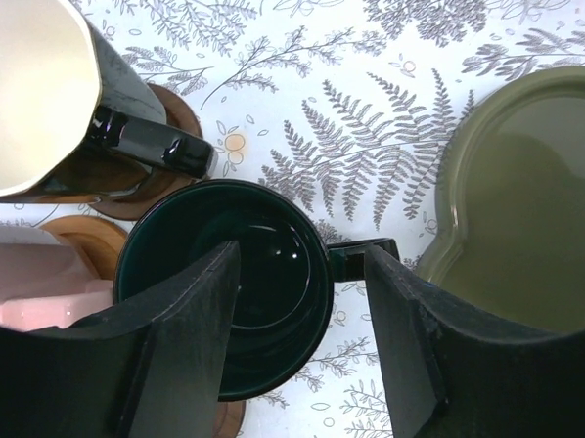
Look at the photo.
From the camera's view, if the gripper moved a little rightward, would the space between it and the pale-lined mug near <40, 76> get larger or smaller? larger
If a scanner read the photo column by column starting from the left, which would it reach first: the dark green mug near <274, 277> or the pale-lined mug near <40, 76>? the pale-lined mug
